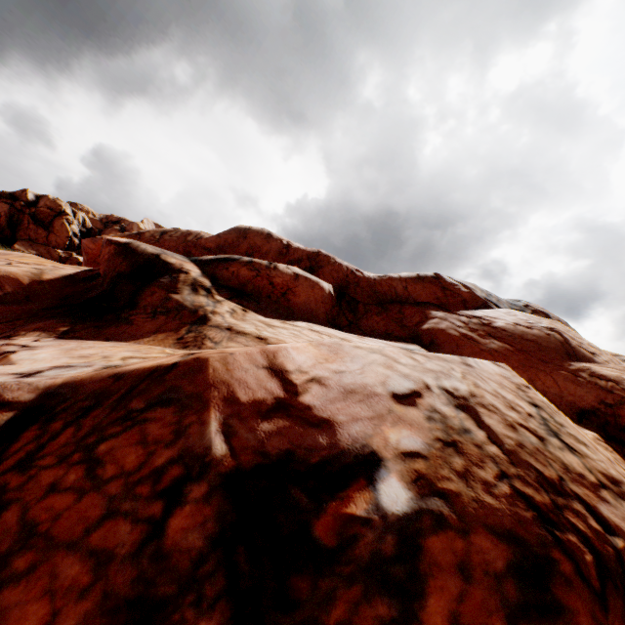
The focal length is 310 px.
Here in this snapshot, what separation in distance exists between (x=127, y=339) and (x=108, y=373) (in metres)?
5.48

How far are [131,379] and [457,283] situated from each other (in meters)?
19.0

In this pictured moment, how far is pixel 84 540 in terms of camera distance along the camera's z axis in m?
2.67

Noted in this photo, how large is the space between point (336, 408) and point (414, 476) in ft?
3.92

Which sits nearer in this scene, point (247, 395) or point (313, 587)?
point (313, 587)

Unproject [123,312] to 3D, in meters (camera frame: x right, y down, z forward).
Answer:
(-6.76, 0.02, 11.19)

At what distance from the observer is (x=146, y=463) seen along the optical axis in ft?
10.2

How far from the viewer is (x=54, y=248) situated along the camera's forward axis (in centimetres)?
5822

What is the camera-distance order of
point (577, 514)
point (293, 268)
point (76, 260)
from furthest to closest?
point (76, 260) > point (293, 268) > point (577, 514)

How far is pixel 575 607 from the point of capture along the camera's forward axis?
8.51 ft

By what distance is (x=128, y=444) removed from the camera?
10.9 ft

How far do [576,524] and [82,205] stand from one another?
90799mm

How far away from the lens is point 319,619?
2.65m

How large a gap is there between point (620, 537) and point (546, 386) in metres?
10.7

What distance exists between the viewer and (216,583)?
8.77 feet

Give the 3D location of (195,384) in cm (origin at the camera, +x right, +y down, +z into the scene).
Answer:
(-145, 89, 388)

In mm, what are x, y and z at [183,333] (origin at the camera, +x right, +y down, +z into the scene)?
(-3985, 647, 9625)

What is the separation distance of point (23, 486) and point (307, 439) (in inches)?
116

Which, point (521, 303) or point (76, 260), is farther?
point (76, 260)

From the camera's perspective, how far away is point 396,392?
4.70 m

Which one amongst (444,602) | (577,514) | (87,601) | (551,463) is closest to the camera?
(87,601)

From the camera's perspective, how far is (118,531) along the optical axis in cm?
268

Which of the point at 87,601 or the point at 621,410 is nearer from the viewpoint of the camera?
the point at 87,601
